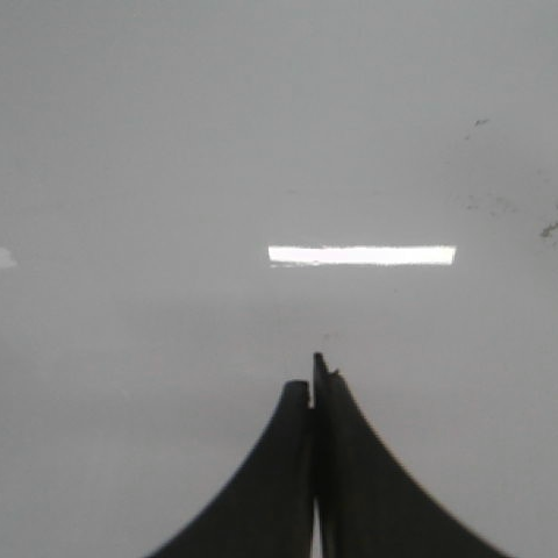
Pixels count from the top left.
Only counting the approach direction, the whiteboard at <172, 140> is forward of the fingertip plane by 29 cm.
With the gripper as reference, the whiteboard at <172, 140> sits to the left.
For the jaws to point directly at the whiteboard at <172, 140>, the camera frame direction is up.
